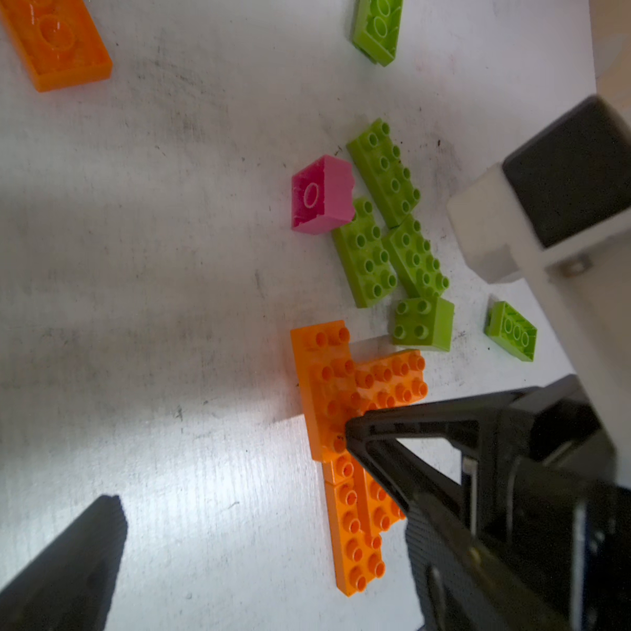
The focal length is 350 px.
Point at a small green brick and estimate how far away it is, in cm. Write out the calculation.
Pixel: (424, 316)
Edge pixels: (420, 346), (426, 298)
Size in the image = sqrt((426 - 420)^2 + (346 - 298)^2) = 48 px
Actual size: about 3.0 cm
Depth = focal length * actual size / size in the image = 350 * 3.0 / 48 = 21.9 cm
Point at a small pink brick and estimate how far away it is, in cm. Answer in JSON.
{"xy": [323, 185], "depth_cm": 19.0}
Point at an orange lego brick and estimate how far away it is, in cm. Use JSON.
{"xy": [53, 31], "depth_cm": 14.2}
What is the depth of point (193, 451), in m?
0.17
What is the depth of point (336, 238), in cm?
22.4
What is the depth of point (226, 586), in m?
0.18
